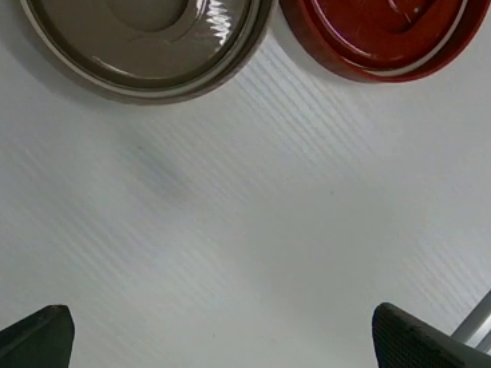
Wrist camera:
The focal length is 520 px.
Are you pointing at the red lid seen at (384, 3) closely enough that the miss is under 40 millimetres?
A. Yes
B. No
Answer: B
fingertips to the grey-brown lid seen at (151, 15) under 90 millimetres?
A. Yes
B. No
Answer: B
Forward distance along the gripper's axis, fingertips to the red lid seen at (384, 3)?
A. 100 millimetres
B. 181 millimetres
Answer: B
